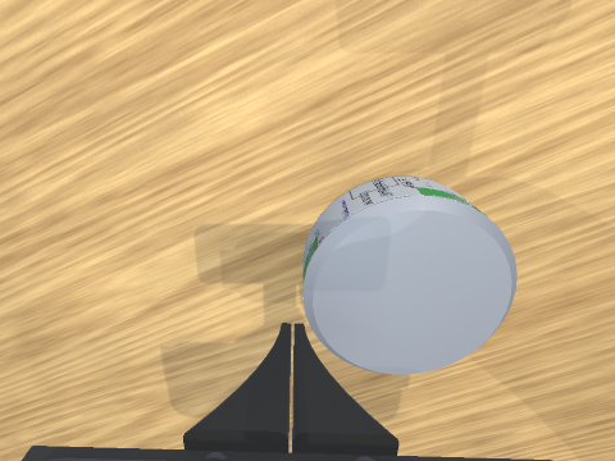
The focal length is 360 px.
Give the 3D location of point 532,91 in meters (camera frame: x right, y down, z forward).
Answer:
(0.089, -0.055, 0.149)

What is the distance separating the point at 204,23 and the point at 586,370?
25.6 cm

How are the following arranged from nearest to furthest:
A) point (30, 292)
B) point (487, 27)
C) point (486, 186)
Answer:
point (487, 27) < point (486, 186) < point (30, 292)

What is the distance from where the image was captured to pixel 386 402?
21.6 cm

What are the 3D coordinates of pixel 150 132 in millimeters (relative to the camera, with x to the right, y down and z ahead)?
(-68, -42, 153)

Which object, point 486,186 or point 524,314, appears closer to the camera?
point 486,186

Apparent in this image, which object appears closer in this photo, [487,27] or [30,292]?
[487,27]

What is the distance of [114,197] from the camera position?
0.539 ft

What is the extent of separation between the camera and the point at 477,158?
6.26 inches

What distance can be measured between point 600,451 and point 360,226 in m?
0.233

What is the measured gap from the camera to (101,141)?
0.154 meters

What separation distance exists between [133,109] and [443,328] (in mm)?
157

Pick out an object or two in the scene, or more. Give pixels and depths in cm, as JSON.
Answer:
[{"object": "can", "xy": [405, 277], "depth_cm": 14.2}]

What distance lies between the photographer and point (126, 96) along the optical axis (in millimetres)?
147

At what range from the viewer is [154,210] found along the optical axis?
0.548ft

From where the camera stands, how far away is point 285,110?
0.150m

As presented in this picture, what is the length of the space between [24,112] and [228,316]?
0.131m

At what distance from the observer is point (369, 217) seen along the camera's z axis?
13.3cm
